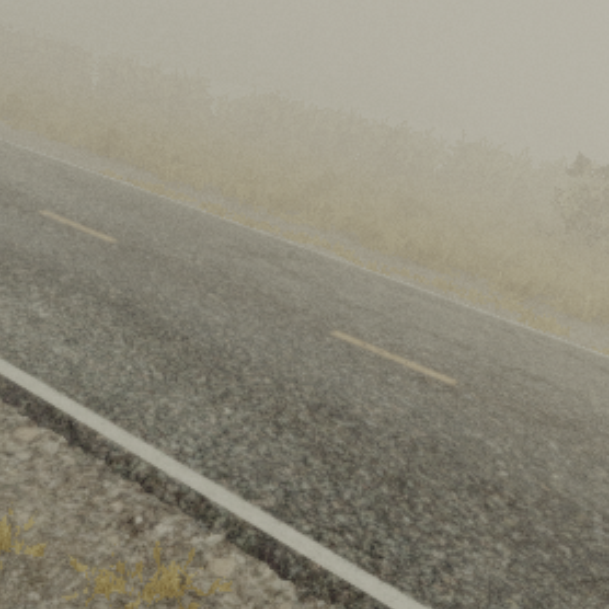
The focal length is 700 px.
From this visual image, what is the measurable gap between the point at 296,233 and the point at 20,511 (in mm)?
10102

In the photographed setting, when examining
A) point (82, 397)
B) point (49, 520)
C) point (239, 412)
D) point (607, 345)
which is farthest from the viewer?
point (607, 345)

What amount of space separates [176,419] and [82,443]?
2.80 ft

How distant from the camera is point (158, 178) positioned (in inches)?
619

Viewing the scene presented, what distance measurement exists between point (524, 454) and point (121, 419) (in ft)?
12.2

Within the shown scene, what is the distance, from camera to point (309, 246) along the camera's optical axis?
13.3 m

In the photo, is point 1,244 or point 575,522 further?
point 1,244

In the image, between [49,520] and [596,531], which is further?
[596,531]

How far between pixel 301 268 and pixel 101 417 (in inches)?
226

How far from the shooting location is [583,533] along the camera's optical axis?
5.86 m

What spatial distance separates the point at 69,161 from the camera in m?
15.4

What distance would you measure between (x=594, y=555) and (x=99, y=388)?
415cm

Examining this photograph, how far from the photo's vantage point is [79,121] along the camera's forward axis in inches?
752

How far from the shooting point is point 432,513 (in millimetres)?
5575

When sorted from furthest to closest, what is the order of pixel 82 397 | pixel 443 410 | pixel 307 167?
pixel 307 167 → pixel 443 410 → pixel 82 397

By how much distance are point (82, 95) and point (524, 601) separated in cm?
2426

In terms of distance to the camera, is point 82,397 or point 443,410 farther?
point 443,410

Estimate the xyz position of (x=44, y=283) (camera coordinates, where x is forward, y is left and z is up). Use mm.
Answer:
(7770, 3031, 240)

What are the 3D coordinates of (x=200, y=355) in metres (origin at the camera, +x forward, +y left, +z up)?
(7.05, 1.09, -0.53)

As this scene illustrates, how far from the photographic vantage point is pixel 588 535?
5.85m

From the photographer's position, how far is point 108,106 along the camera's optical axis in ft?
79.2

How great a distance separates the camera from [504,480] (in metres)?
6.30

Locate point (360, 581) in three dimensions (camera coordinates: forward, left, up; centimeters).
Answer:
(468, -34, -184)
